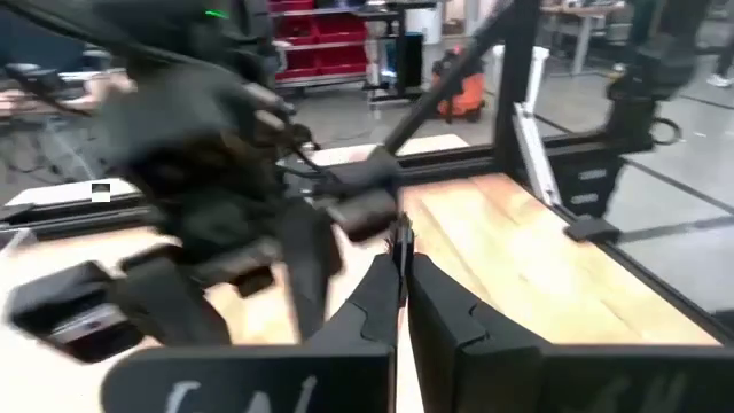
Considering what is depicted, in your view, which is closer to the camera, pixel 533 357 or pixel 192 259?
pixel 533 357

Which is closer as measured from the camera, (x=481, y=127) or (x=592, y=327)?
(x=592, y=327)

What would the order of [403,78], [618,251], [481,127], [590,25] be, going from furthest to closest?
[590,25] > [403,78] > [481,127] > [618,251]

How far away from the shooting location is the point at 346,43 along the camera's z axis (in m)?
3.65

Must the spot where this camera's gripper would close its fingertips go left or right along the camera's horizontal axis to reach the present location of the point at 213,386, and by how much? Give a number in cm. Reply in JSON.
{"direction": "left", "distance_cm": 2.5}

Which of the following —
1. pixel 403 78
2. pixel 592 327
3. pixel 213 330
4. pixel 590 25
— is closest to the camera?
pixel 213 330

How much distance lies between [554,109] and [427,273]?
368.0cm

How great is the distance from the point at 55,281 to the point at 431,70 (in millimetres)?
3702

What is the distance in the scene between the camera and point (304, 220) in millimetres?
177

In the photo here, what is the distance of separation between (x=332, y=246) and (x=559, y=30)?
4.95 m

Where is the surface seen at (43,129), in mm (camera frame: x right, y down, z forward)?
(-1832, -453, 2060)

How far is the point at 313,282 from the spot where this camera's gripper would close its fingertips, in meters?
0.07

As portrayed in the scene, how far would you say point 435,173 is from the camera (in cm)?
55.5

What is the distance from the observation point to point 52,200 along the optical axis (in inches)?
21.07

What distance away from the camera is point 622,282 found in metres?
0.36

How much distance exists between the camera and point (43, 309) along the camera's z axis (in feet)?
0.50

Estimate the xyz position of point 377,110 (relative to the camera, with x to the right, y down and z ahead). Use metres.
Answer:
(0.076, -0.960, 3.600)

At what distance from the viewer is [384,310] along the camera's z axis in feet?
0.23

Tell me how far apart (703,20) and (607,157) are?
22.4cm

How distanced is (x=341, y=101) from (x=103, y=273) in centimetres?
390.9

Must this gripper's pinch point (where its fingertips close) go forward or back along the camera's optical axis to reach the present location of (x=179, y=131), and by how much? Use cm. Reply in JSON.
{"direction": "forward", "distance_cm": 3.5}

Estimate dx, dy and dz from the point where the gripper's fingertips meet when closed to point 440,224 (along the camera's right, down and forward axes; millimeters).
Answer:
(78, -1, 355)

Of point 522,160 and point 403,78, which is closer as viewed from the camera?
point 522,160

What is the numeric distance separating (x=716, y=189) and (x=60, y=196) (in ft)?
9.63

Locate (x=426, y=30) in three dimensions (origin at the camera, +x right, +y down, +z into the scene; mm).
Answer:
(528, -1690, 3485)

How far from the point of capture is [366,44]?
3.69 meters

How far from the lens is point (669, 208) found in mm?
2008
